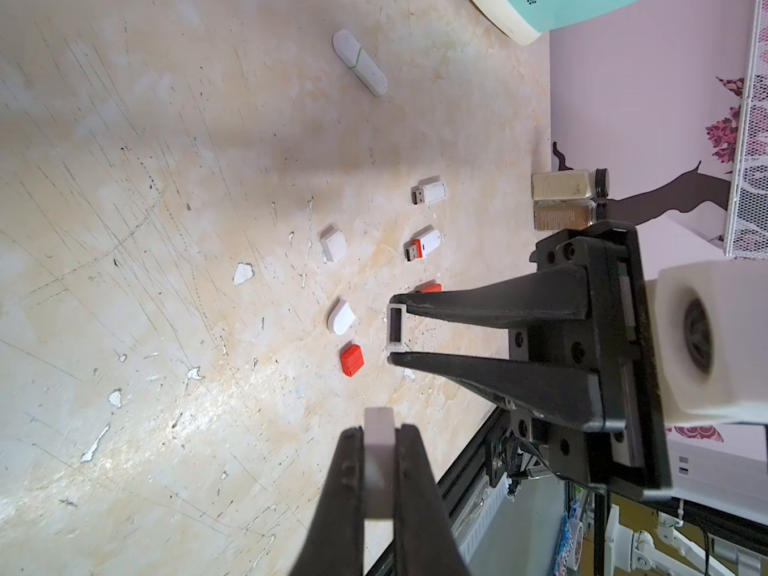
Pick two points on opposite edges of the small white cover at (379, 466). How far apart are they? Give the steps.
Real span ≈ 2.4 cm
Opposite edges: (379, 407), (379, 520)
Span in pixels = 520 - 407 = 113 px
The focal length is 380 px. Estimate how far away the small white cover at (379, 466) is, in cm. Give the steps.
Depth = focal length × real span / span in pixels = 380 × 2.4 / 113 = 8.1 cm
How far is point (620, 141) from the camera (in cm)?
71.0
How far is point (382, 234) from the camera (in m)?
0.326
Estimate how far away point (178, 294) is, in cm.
19.4
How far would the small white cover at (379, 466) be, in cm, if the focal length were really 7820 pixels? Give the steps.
Depth = focal length × real span / span in pixels = 7820 × 2.4 / 113 = 166.1 cm
